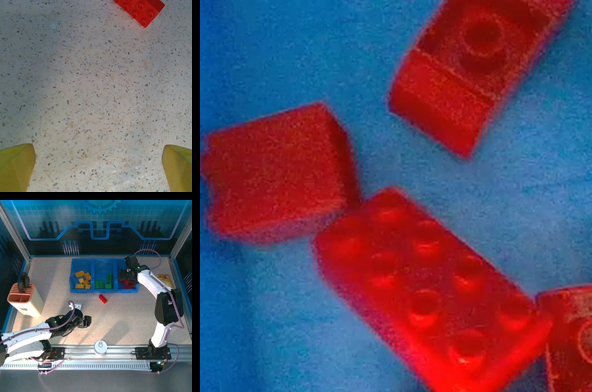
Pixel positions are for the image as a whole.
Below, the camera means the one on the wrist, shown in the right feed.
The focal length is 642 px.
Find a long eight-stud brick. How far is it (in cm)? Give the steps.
Pixel: (431, 297)
Edges: (351, 207), (514, 377)
Size in the image = √((514 − 351)² + (377 − 207)²) = 236 px
Actual size ≈ 6.9 cm
Depth = focal length × actual size ÷ size in the image = 642 × 6.9 ÷ 236 = 18.8 cm
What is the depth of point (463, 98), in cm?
19.3
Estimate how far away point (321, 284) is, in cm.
21.4
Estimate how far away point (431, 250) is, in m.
0.183
